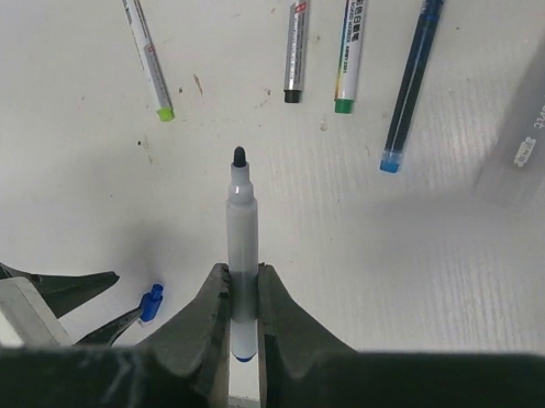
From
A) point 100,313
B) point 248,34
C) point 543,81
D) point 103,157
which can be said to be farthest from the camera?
point 100,313

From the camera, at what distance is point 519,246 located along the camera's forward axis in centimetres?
21.2

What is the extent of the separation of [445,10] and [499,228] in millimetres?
110

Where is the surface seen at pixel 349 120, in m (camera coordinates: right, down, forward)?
(0.043, -0.047, 0.246)

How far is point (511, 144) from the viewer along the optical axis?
0.21 m

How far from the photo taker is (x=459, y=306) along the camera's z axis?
0.23 meters

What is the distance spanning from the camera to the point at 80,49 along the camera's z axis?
350 millimetres

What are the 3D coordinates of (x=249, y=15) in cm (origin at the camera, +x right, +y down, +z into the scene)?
(-1.4, -11.6, 26.8)

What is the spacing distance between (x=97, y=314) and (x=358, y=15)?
0.34m

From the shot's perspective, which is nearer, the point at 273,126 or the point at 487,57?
the point at 487,57

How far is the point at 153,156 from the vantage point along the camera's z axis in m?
0.33

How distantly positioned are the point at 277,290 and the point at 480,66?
0.16 meters

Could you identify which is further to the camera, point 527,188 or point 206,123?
point 206,123

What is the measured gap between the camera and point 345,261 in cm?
25.9

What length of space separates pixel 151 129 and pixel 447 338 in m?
0.24

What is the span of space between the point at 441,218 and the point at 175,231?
0.626 feet

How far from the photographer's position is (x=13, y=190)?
435 millimetres

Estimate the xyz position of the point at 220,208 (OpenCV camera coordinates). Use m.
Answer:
(-0.037, 0.004, 0.301)

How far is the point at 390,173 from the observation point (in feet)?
0.78

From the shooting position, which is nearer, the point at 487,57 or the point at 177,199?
the point at 487,57

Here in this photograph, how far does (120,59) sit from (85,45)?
0.04 metres

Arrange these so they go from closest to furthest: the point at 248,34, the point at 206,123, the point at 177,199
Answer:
the point at 248,34
the point at 206,123
the point at 177,199

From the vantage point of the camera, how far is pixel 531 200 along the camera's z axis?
0.21 metres
